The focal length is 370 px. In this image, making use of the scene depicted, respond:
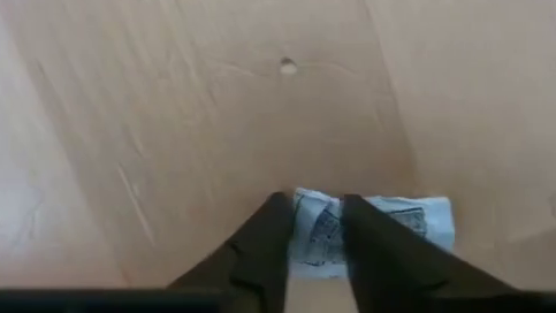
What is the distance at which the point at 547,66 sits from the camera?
8.8cm

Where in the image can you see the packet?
(319, 236)

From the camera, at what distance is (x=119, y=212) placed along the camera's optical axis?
98 mm

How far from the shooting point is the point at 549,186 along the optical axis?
0.093 meters

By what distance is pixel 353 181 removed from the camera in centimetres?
9.5

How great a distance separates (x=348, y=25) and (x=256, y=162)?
0.131 feet

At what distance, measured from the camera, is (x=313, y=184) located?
9.5 centimetres

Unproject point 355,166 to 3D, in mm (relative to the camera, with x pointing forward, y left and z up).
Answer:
(94, -19, -2)

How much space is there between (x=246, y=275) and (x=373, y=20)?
0.064m

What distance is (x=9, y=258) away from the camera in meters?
0.101

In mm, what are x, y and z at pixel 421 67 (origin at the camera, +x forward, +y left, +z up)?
(89, -34, 21)

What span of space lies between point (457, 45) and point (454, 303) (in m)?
0.061

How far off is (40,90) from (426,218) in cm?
10.2

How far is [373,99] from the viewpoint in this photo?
0.091 metres

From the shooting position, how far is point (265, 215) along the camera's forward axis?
8.8 cm
